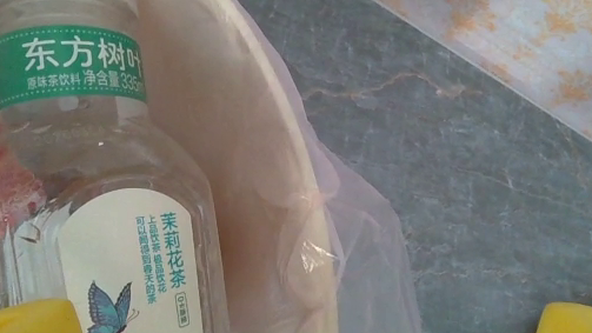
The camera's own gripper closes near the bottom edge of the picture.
In gripper coordinates, the offset from the fingertips to the bottle located at 119,239 is four centimetres left, one centimetre up and one centimetre forward.
